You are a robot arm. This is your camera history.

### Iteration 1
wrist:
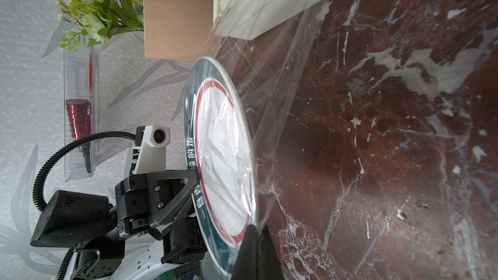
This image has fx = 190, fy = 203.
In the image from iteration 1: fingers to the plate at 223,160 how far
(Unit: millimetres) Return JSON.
{"answer_mm": 94}

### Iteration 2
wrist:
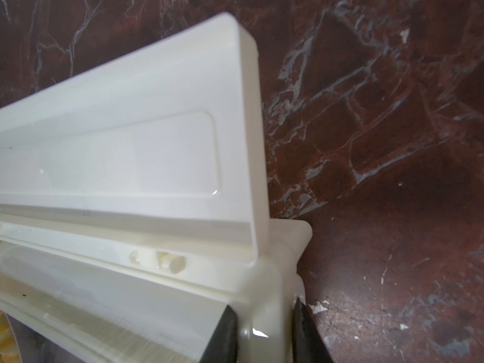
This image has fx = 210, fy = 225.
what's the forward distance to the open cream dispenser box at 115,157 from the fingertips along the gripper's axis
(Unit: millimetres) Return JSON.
{"answer_mm": 28}
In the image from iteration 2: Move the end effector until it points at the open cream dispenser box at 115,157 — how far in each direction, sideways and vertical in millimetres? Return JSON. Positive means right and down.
{"right_mm": -67, "down_mm": -58}

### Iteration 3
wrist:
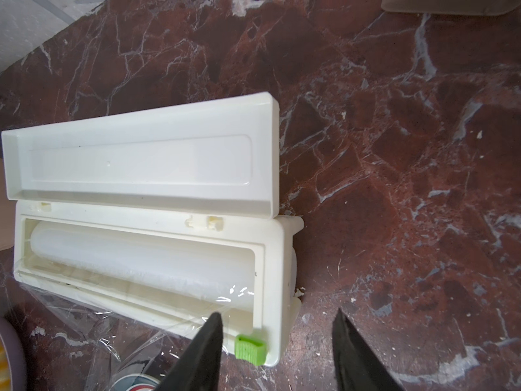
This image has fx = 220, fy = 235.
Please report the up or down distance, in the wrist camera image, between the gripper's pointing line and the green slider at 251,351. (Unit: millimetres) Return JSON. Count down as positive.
{"down_mm": 57}
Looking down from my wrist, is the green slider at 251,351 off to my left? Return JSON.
{"answer": true}
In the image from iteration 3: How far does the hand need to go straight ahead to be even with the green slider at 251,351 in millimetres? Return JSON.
{"answer_mm": 22}
